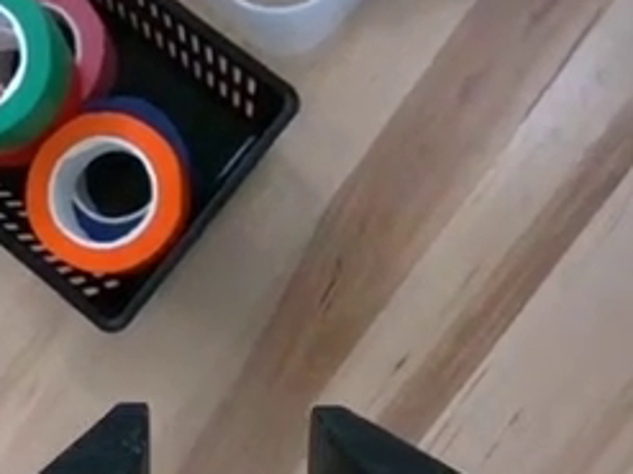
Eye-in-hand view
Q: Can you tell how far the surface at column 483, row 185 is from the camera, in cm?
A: Roughly 36 centimeters.
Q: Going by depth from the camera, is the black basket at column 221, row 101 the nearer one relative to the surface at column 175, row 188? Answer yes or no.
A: no
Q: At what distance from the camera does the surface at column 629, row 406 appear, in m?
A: 0.35 meters from the camera.
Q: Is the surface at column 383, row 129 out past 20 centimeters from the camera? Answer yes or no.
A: yes
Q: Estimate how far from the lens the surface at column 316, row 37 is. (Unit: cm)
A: I'd estimate 36 centimeters.
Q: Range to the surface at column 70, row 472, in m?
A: Its depth is about 0.08 meters.
